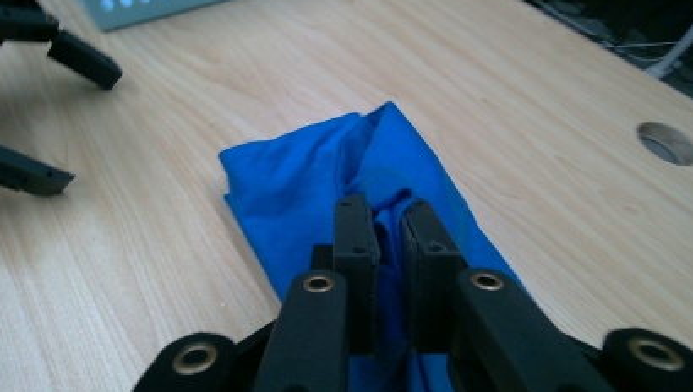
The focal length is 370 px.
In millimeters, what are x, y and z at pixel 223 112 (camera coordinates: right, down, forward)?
(-90, -61, 268)

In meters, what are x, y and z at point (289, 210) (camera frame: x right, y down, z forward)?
(-0.032, 0.008, 0.207)

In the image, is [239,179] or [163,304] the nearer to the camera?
[163,304]

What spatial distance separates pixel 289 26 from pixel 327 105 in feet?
0.363

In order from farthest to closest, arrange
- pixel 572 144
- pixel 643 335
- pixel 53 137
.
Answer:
pixel 572 144, pixel 53 137, pixel 643 335

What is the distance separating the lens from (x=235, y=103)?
0.274m

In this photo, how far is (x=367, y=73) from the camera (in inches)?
12.38

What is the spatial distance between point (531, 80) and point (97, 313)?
14.63 inches

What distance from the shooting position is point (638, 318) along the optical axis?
21.4 cm

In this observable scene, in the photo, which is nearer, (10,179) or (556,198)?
(10,179)

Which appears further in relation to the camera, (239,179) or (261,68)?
(261,68)

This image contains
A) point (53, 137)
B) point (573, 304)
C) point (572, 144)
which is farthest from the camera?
point (572, 144)

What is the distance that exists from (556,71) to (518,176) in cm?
15.4

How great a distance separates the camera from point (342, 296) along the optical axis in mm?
67

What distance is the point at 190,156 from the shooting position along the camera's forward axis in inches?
9.53

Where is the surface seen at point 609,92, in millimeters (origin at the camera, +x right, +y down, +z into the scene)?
(245, -97, 341)

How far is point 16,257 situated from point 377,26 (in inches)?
13.02

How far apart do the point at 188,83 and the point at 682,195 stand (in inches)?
15.07

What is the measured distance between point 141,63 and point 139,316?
206mm

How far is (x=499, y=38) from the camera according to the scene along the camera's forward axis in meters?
0.373

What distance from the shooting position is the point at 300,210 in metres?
0.206

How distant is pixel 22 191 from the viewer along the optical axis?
0.213m

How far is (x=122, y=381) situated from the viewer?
165 millimetres
